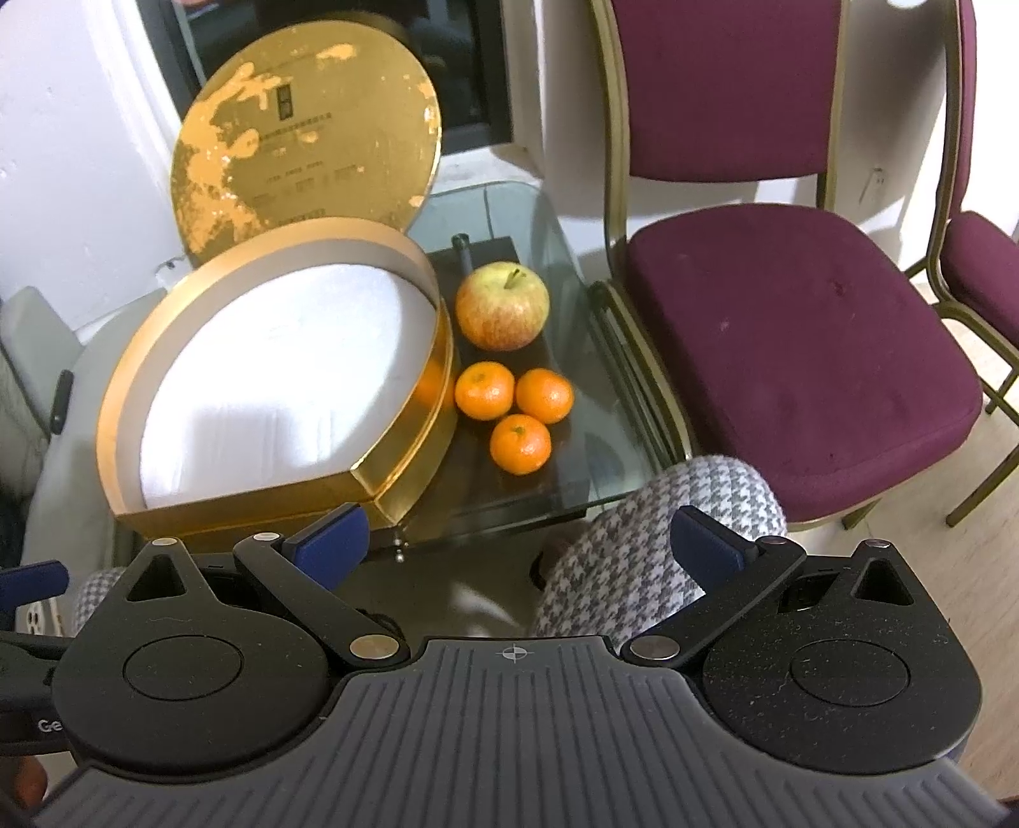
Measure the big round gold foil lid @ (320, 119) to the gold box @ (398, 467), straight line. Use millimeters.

434 mm

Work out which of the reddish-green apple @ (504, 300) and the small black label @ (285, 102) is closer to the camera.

the reddish-green apple

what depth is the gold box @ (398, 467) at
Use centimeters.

32.2 cm

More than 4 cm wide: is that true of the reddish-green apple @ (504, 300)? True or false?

true

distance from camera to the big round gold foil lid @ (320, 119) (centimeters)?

45.6 cm

